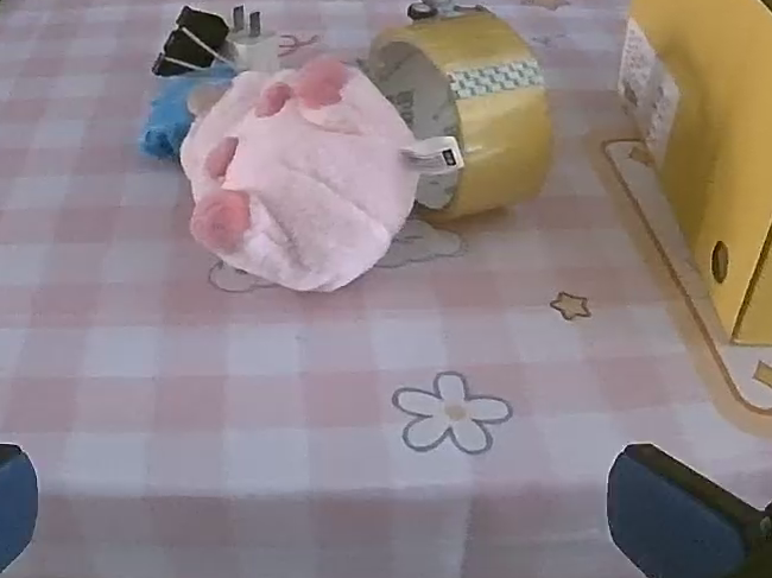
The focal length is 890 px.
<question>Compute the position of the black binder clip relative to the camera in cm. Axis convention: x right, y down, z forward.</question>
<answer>(-7.2, -10.8, 46.1)</answer>
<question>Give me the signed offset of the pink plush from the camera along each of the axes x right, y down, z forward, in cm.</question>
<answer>(-0.4, -2.0, 30.9)</answer>
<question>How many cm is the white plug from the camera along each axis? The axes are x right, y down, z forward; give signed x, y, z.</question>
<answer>(-3.6, -11.1, 46.9)</answer>
